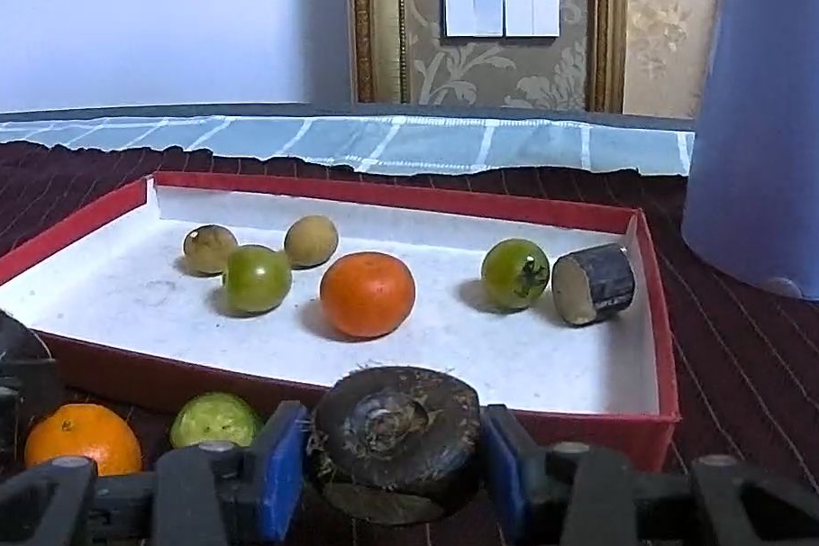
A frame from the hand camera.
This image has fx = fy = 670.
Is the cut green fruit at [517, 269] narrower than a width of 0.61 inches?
No
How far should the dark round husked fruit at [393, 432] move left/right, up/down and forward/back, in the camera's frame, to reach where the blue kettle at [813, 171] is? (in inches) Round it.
9 inches right, 3 inches up, 7 inches forward
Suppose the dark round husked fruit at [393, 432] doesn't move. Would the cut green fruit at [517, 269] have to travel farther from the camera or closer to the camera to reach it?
Closer
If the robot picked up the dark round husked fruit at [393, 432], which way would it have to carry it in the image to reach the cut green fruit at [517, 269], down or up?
Up
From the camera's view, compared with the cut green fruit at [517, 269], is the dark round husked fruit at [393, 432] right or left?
Left
